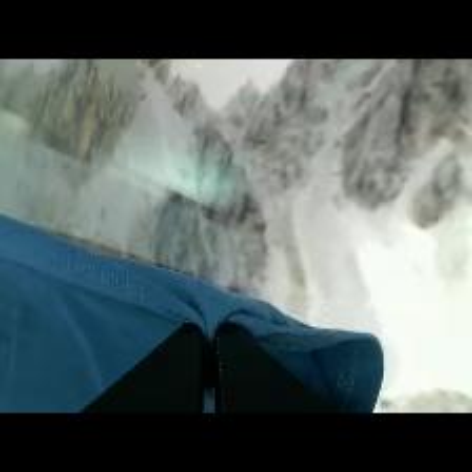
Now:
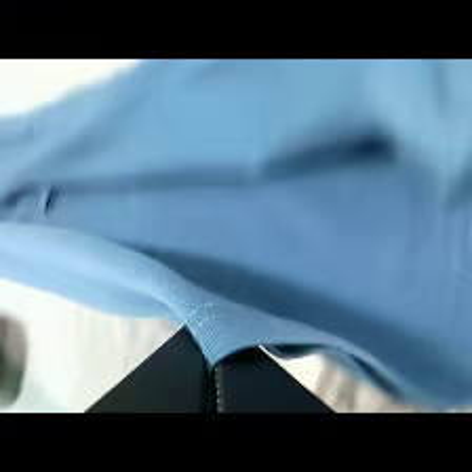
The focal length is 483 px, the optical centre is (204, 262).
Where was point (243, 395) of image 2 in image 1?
on the gripper
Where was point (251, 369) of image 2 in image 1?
on the gripper
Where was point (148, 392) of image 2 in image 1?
on the gripper
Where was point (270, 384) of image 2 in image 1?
on the gripper
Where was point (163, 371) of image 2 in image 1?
on the gripper
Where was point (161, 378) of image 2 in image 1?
on the gripper
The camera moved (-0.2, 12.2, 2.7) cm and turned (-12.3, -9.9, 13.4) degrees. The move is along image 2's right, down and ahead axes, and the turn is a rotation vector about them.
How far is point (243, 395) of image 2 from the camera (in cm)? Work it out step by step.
Match in image 1: it moves with the camera, so can't triangulate
Estimated depth ≈ 13.0 cm
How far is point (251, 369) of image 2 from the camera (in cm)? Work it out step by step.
Match in image 1: it moves with the camera, so can't triangulate
Estimated depth ≈ 14.4 cm
